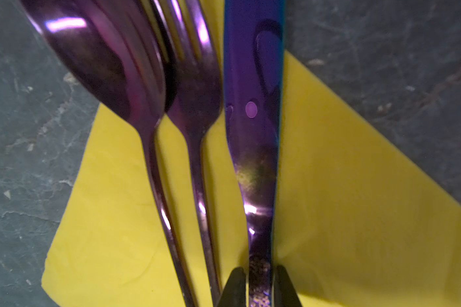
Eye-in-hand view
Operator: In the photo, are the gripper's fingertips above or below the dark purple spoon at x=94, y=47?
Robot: Below
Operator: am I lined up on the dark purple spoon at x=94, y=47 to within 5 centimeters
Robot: No
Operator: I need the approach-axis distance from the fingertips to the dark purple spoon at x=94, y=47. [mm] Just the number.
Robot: 11
